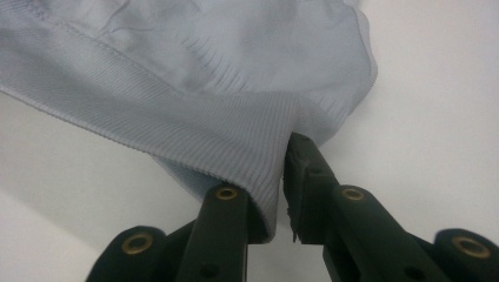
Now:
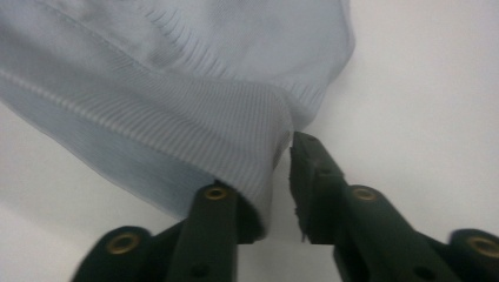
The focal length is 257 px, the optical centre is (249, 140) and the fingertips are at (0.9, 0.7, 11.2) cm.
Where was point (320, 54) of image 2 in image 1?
[346, 81]
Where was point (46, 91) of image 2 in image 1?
[89, 124]
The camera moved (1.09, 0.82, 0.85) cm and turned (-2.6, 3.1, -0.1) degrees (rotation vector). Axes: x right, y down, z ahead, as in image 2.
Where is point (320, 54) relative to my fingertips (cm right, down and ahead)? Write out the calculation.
Same point in image 1: (346, 81)
Lens distortion: small
With the camera's turn undone = (346, 81) rotated by (2.6, -3.1, 0.1) degrees = (332, 70)
Shift in y = 70 - 54 = 16 px
Pixels from centre = 70 - 140 = -70 px
Depth = (focal length · move down - pixels from centre · move ahead) / shift = (257 · 0.82 - (-70) · 0.85) / 16 = (210.74 - (-59.5)) / 16 = 270.24 / 16 = 16.9 cm
Right of the camera = (x - centre x) · depth / focal length = (320 - 249) · 16.9 / 257 = 4.7 cm
Down from the camera = (y - centre y) · depth / focal length = (54 - 140) · 16.9 / 257 = -5.7 cm
From the fingertips = (right, down, depth) - fingertips = (4.7, -5.7, 16.9) - (0.9, 0.7, 11.2) = (3.8, -6.4, 5.7) cm
Between the fingers? no
